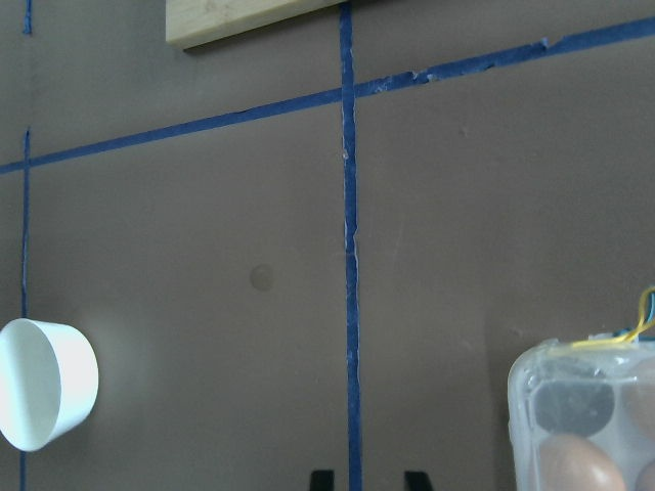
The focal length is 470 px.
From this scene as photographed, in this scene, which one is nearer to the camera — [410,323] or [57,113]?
[410,323]

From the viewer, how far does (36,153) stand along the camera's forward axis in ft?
1.704

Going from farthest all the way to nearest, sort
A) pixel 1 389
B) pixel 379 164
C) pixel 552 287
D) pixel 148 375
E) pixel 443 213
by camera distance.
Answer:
pixel 1 389 > pixel 148 375 > pixel 379 164 > pixel 443 213 > pixel 552 287

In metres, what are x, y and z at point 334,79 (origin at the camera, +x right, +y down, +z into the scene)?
(0.004, -0.120, 0.345)

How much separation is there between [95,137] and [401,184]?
0.327m

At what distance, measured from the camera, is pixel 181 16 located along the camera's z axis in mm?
399

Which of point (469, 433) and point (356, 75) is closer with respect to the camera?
point (469, 433)

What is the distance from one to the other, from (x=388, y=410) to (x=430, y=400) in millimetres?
31

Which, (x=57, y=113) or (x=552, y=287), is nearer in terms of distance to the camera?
(x=552, y=287)

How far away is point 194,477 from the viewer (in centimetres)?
39.4

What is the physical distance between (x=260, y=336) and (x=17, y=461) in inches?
14.31

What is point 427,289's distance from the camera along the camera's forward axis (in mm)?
307

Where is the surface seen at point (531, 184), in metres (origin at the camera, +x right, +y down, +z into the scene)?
(0.120, -0.035, 0.280)

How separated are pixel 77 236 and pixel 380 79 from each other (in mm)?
344

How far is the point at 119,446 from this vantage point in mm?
439

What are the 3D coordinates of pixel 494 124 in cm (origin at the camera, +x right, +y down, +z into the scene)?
(10.2, -7.4, 29.1)

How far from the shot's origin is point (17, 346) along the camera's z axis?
18.05 inches

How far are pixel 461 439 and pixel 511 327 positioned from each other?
7.7 centimetres

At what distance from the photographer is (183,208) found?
1.350ft

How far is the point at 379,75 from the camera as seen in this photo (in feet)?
1.078

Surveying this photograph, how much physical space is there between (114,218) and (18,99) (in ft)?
0.730

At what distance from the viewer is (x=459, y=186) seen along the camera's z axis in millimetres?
300

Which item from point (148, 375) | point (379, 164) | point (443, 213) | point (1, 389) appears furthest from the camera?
point (1, 389)
